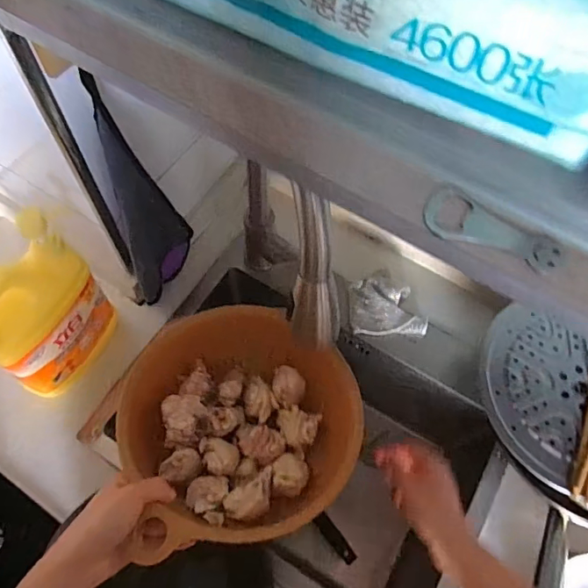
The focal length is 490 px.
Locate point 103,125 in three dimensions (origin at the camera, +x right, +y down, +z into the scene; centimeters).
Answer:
(-19.4, -17.1, 49.9)

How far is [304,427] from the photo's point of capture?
52.7 centimetres

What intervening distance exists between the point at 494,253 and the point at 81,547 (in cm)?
36.7

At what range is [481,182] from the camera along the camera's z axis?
281 millimetres

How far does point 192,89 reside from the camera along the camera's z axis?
0.316 metres

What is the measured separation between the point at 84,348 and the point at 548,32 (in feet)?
2.031

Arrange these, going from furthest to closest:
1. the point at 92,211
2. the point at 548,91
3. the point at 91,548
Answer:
the point at 92,211 → the point at 91,548 → the point at 548,91

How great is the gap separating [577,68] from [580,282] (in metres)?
0.106

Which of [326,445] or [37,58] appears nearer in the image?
[37,58]

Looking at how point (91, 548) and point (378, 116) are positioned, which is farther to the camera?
point (91, 548)

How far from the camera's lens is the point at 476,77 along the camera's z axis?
9.44 inches

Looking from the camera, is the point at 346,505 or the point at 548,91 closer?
the point at 548,91

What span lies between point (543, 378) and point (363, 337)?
24.3 cm

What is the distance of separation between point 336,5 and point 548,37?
101mm

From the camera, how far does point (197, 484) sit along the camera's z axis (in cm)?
49.8

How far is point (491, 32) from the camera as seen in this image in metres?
0.219

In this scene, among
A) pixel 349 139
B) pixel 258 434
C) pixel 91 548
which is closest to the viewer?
pixel 349 139

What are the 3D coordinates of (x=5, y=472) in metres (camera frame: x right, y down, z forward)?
(-0.375, 0.232, 0.638)

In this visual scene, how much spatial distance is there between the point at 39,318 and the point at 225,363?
8.42 inches

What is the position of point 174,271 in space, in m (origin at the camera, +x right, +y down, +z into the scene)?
(-0.181, -0.034, 0.742)

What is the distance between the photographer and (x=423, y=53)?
0.244 metres

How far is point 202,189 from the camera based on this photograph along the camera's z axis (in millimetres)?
791

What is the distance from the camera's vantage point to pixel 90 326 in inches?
25.38
